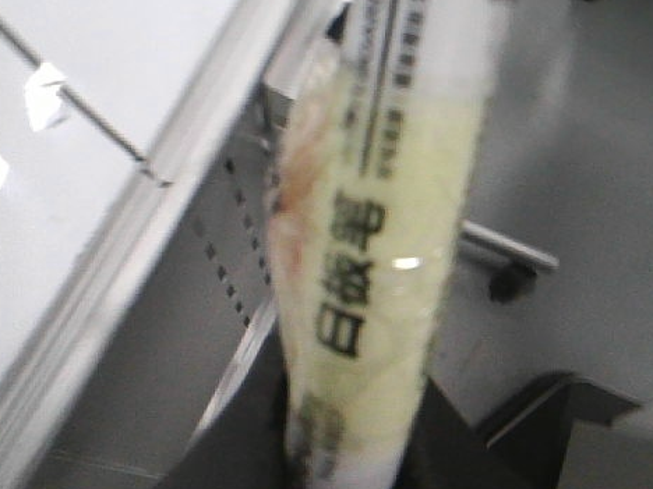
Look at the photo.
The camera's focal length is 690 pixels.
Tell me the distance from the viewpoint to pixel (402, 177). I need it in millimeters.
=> around 75 millimetres
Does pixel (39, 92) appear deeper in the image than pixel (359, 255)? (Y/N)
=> Y
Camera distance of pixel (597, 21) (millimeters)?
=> around 1329 millimetres
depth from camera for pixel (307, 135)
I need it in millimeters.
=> around 87 millimetres
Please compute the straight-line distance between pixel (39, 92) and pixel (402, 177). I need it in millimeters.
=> around 149 millimetres
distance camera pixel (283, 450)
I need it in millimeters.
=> around 81 millimetres
